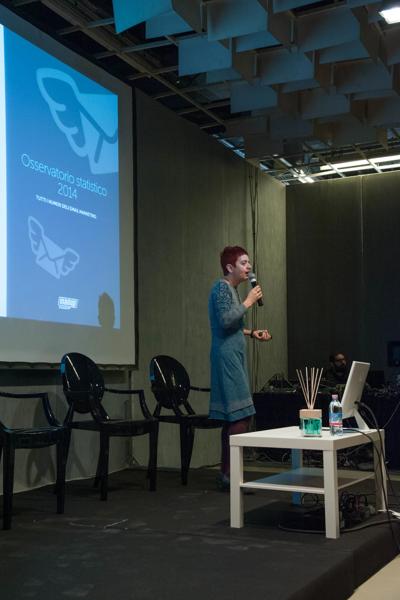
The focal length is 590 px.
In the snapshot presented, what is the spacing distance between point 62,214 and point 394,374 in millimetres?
4823

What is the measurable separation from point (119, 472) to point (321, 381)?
2346 millimetres

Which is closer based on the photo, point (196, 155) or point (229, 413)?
point (229, 413)

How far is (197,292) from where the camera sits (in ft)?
19.8

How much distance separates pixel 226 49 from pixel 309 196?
3.96m

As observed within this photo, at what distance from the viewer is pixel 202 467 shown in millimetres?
5852

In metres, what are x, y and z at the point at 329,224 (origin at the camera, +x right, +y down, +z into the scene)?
(1.75, -1.01, 7.96)

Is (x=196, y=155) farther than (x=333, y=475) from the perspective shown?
Yes

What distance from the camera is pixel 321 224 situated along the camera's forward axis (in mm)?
7996

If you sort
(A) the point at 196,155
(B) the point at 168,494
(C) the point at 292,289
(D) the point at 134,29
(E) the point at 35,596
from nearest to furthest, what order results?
(E) the point at 35,596 < (B) the point at 168,494 < (D) the point at 134,29 < (A) the point at 196,155 < (C) the point at 292,289

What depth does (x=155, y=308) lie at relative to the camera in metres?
5.29

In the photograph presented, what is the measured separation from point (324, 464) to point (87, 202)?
2757 mm

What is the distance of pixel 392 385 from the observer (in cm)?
566

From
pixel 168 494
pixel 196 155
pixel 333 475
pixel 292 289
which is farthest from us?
pixel 292 289

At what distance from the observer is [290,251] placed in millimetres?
8141

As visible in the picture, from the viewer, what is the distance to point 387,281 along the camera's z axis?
751 cm

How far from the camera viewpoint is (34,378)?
3951mm

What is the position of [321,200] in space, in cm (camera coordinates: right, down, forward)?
(165, -135, 802)

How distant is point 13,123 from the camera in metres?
3.75

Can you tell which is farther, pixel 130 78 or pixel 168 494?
pixel 130 78

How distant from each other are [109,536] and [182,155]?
4.14 m

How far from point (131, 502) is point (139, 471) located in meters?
1.35

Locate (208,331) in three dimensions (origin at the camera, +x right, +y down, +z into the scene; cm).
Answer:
(9, 33, 614)
